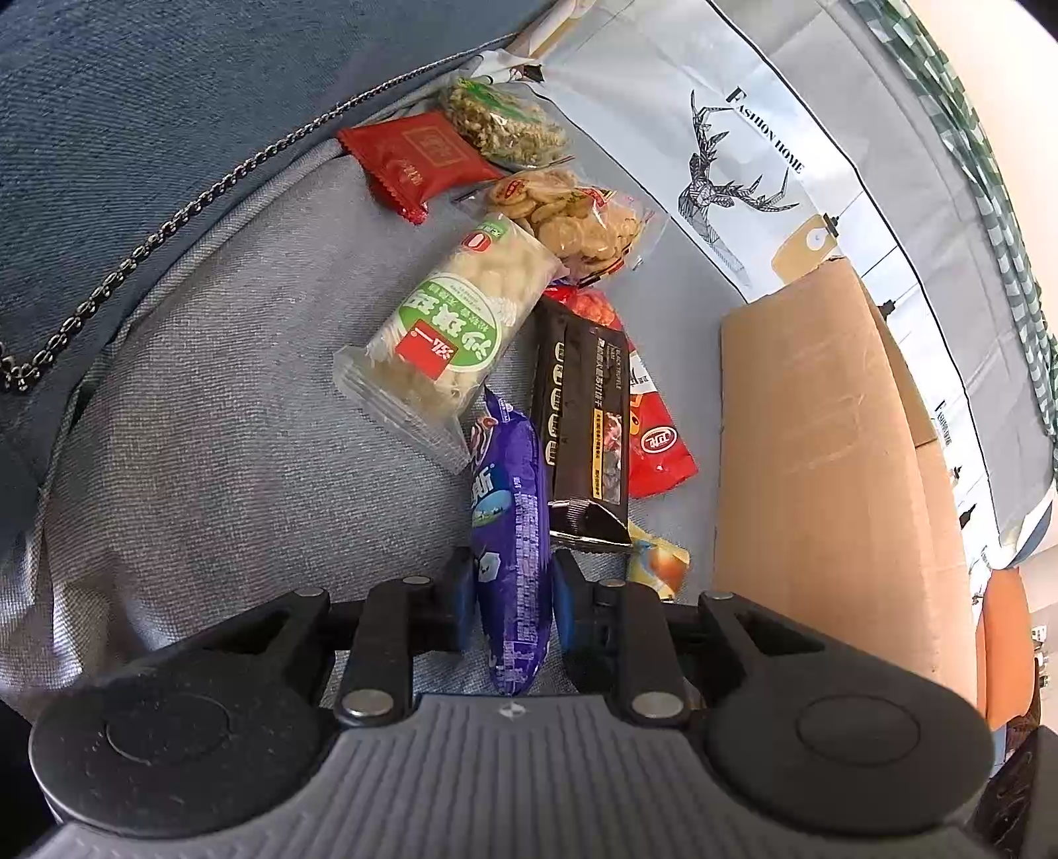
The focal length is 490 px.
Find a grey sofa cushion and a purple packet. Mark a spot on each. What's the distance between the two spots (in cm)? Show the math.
Grey sofa cushion: pixel (219, 463), depth ≈ 13.0 cm
Purple packet: pixel (513, 529), depth ≈ 13.7 cm
Difference in the image plane ≈ 9.1 cm
Depth difference = 13.7 - 13.0 = 0.7 cm
Straight-line distance = sqrt(difference in the image plane^2 + depth difference^2) = sqrt(9.1^2 + 0.7^2) = 9.1 cm
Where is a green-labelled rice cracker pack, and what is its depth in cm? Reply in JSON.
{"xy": [440, 331], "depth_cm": 17.0}
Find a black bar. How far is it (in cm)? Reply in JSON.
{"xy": [586, 423], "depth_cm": 20.5}
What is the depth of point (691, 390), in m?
0.32
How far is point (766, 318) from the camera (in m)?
0.35
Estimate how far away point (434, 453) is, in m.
0.18
